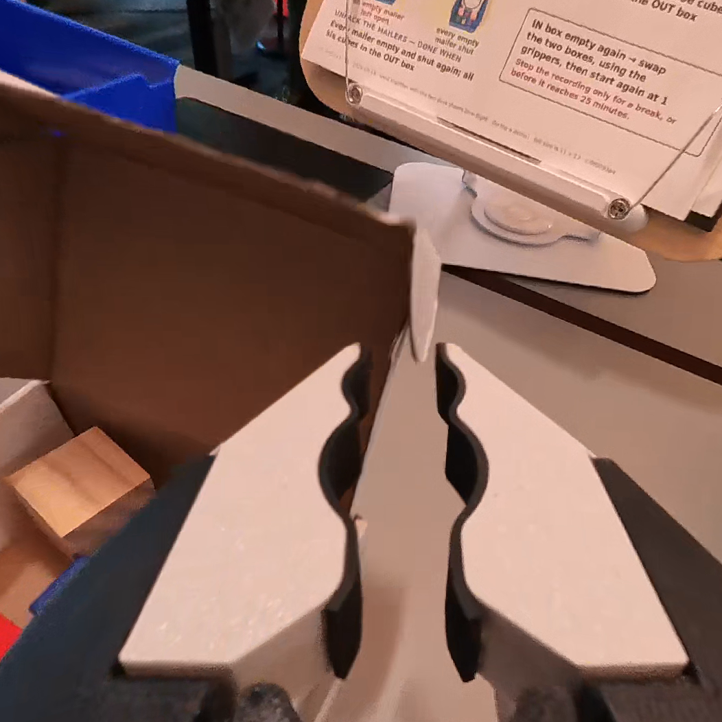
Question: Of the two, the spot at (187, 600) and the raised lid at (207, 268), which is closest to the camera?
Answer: the spot at (187, 600)

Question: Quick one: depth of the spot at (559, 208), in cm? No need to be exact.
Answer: ~34 centimetres

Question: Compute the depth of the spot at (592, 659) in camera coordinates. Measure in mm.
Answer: ~59 millimetres

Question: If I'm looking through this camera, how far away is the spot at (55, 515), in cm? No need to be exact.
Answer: ~22 centimetres

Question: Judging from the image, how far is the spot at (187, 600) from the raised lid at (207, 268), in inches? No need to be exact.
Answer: ~6 inches

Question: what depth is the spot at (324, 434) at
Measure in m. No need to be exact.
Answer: ~0.10 metres

